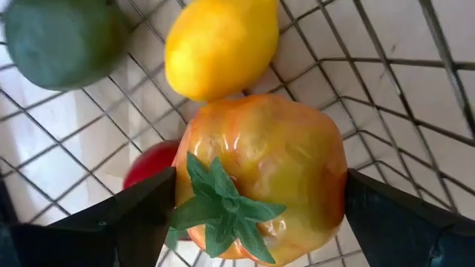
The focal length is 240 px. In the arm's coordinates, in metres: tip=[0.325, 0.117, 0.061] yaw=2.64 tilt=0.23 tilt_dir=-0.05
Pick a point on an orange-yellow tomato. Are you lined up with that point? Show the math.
Orange-yellow tomato: pixel (260, 164)
Going straight down, the gripper lands at: (262, 177)
Error right in the image: about 0.001 m
Error up in the image: about 0.019 m
Image right, in the arm's axes = (cos(yaw), sin(yaw)) = (cos(2.64), sin(2.64)) = (-0.877, 0.481)
Image up, in the arm's axes = (-sin(yaw), cos(yaw)) = (-0.481, -0.877)
Move = error right * image right + error up * image up = 0.001 * (-0.877, 0.481) + 0.019 * (-0.481, -0.877) = (-0.010, -0.016) m
Goal = tip + move = (0.325, 0.117) + (-0.010, -0.016) = (0.315, 0.101) m
Distance to move = sqrt((-0.010)^2 + (-0.016)^2) = 0.019 m
Lined up (within 0.02 m)? 0.019 < 0.02, so yes
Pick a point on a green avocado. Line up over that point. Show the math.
Green avocado: pixel (59, 37)
Going straight down, the gripper lands at: (262, 177)
Error right in the image: about -0.118 m
Error up in the image: about 0.057 m
Image right, in the arm's axes = (cos(yaw), sin(yaw)) = (cos(2.64), sin(2.64)) = (-0.877, 0.481)
Image up, in the arm's axes = (-sin(yaw), cos(yaw)) = (-0.481, -0.877)
Move = error right * image right + error up * image up = -0.118 * (-0.877, 0.481) + 0.057 * (-0.481, -0.877) = (0.076, -0.107) m
Goal = tip + move = (0.325, 0.117) + (0.076, -0.107) = (0.401, 0.010) m
Distance to move = sqrt(0.076^2 + (-0.107)^2) = 0.131 m
Lined up before moving (within 0.02 m)? 0.131 >= 0.02, so no
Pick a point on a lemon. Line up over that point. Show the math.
Lemon: pixel (219, 44)
Going straight down, the gripper lands at: (262, 177)
Error right in the image: about -0.026 m
Error up in the image: about 0.054 m
Image right, in the arm's axes = (cos(yaw), sin(yaw)) = (cos(2.64), sin(2.64)) = (-0.877, 0.481)
Image up, in the arm's axes = (-sin(yaw), cos(yaw)) = (-0.481, -0.877)
Move = error right * image right + error up * image up = -0.026 * (-0.877, 0.481) + 0.054 * (-0.481, -0.877) = (-0.003, -0.060) m
Goal = tip + move = (0.325, 0.117) + (-0.003, -0.060) = (0.322, 0.057) m
Distance to move = sqrt((-0.003)^2 + (-0.060)^2) = 0.060 m
Lined up before moving (within 0.02 m)? 0.060 >= 0.02, so no
